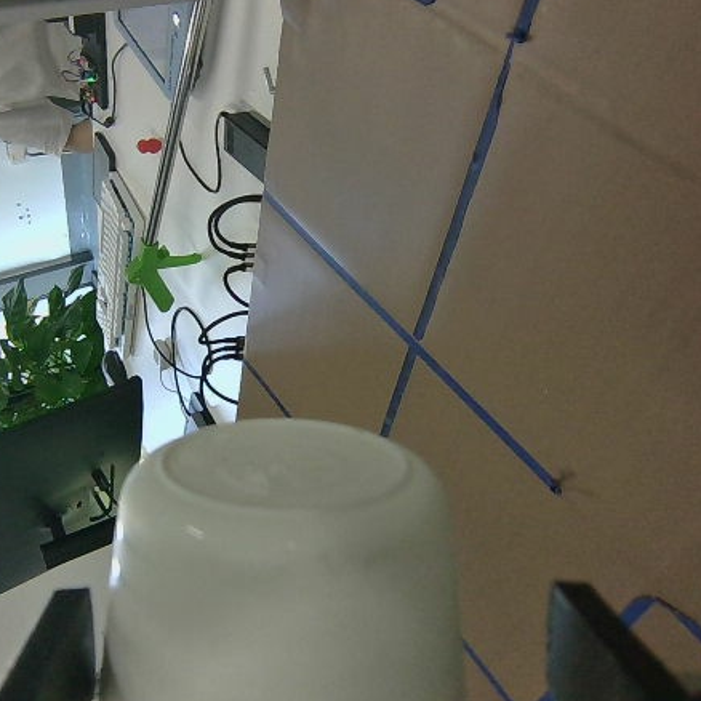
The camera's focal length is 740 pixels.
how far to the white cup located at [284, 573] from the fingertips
approx 5.3 cm
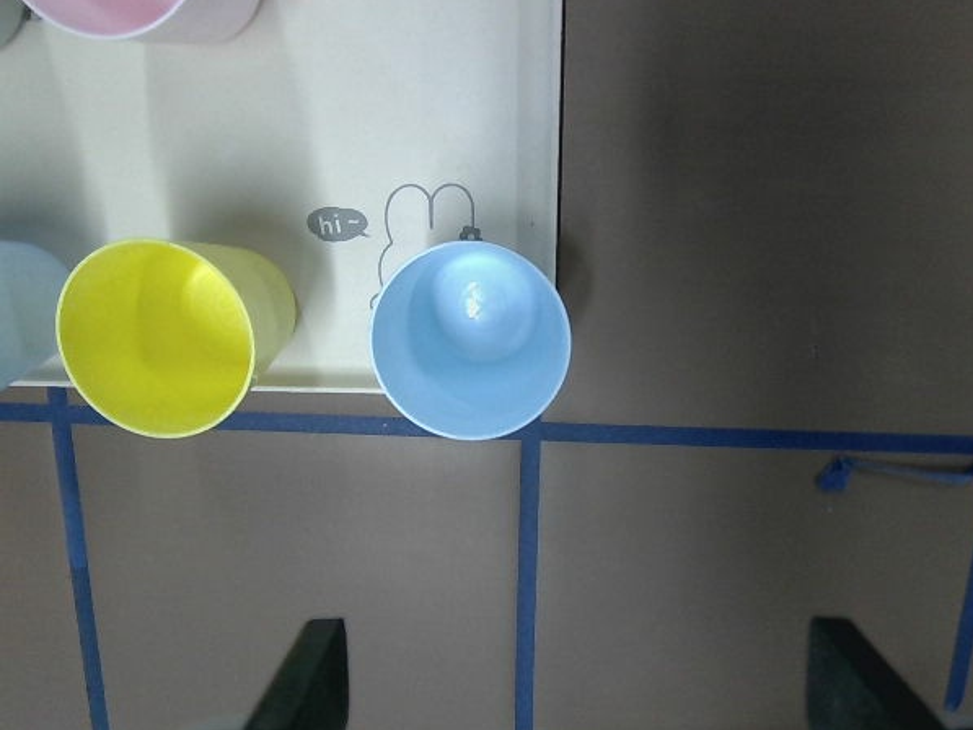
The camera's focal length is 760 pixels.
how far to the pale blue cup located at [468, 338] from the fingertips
approx 22.5 cm
